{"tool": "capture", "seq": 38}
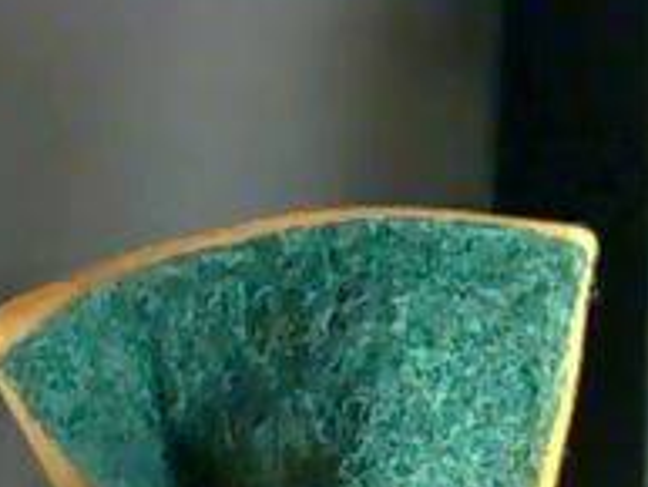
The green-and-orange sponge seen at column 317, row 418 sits 0.096 meters from the camera.
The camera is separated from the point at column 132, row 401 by 0.100 meters.
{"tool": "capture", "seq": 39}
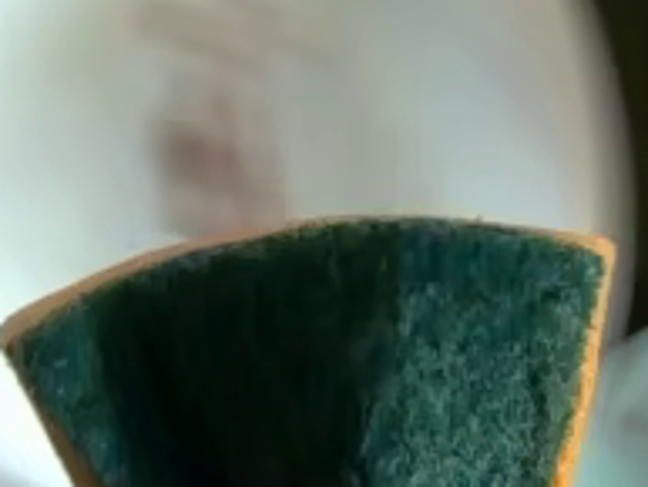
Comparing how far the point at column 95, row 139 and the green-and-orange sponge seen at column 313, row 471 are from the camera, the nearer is the green-and-orange sponge seen at column 313, row 471.
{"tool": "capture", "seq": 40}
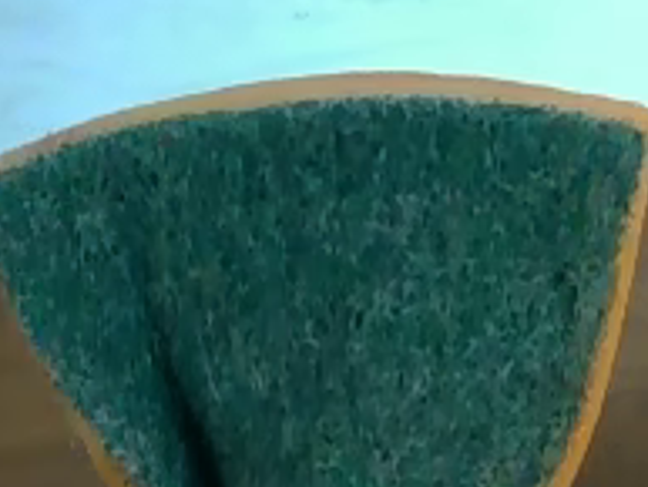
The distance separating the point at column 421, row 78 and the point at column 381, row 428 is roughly 0.469 meters.
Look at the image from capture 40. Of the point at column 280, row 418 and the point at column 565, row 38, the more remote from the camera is the point at column 565, row 38.
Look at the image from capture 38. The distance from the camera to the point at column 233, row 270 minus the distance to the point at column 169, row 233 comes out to -0.061 meters.
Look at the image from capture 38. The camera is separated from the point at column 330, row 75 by 0.172 meters.
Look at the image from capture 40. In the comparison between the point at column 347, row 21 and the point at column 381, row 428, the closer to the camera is the point at column 381, row 428.
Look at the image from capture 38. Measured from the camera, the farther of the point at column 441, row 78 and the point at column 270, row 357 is the point at column 441, row 78.
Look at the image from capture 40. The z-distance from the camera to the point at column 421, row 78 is 0.545 meters.
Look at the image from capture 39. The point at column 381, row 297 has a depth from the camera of 0.094 meters.
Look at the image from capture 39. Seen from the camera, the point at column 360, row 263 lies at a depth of 0.095 meters.
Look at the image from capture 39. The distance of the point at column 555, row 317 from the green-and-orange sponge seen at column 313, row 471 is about 0.028 meters.
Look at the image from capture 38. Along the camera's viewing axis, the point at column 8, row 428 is 0.154 meters out.
